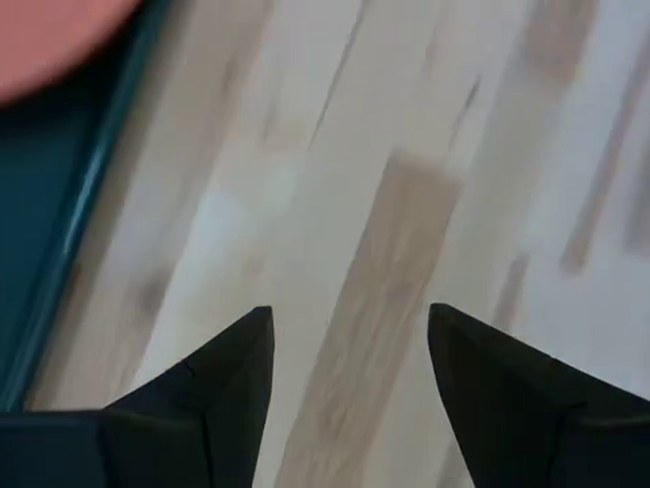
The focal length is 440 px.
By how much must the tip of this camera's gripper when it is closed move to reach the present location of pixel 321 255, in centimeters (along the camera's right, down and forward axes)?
(-0.8, -1.4, 12.9)

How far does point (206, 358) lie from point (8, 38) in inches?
8.34

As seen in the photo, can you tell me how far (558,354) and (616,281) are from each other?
0.058 m

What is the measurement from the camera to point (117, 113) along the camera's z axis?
0.689ft

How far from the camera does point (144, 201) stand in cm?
22.5

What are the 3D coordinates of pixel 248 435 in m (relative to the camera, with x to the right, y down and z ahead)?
(-0.014, 0.035, 0.079)

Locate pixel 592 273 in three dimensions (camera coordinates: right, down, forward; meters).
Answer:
(0.159, 0.017, 0.265)

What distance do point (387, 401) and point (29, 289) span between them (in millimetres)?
197

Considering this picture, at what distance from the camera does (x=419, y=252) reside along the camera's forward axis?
0.248 metres

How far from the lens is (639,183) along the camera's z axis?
0.272 meters

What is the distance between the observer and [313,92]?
0.789 ft

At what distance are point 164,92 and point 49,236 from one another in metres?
0.094

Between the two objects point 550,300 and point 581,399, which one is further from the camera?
point 550,300

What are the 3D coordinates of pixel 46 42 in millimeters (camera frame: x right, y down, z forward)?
(-128, -93, 196)

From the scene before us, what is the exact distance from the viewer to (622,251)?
0.269 meters

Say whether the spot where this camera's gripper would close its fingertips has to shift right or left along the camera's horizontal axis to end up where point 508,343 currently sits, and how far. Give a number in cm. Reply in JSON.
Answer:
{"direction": "right", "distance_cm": 2.8}

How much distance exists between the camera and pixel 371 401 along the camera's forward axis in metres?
0.242

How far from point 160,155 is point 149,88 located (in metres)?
0.036

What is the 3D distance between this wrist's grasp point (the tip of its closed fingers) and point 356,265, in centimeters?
13.3

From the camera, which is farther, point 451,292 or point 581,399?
point 451,292

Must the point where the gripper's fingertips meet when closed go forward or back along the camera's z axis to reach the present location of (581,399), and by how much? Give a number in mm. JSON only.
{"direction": "back", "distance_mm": 47}

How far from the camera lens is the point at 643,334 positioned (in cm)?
26.9

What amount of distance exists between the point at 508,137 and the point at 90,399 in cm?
27.0

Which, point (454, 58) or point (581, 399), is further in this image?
point (454, 58)

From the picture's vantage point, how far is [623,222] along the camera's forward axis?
269 millimetres
